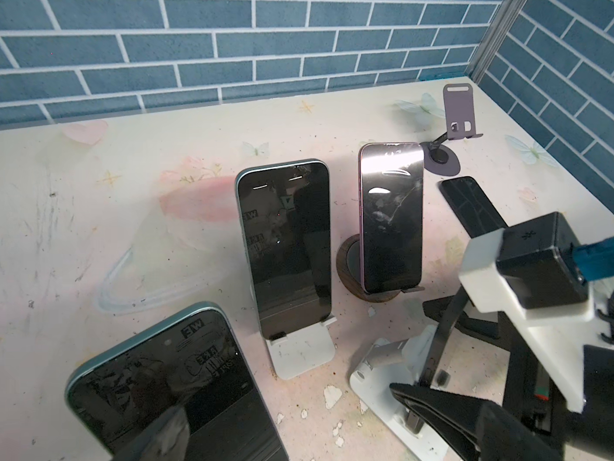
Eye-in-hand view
- In this picture, how far from the camera is the dark round stand seen at [350, 269]?
a: 1649 millimeters b: 763 millimeters c: 353 millimeters
- c
- If I'm looking through this camera, how far away is the flat white stand seen at [301, 356]?
a: 144 millimeters b: 1284 millimeters c: 620 millimeters d: 299 millimeters
- d
- What is the depth separation between the point at [214, 100] and the point at [525, 57], the farther of the two?
a: 89 millimeters b: 50 millimeters
- a
- Depth of the teal-edged phone seen at [176, 392] from the viewer?
a: 154 millimeters b: 96 millimeters
- a
- Depth estimate for the point at [364, 442], please.
a: 269 millimeters b: 500 millimeters
- a
- Find the depth of the point at [325, 32].
a: 517 millimeters b: 346 millimeters
- a
- Estimate how far from the lens the point at [504, 424] is.
a: 116 millimeters b: 74 millimeters c: 180 millimeters d: 281 millimeters
- b
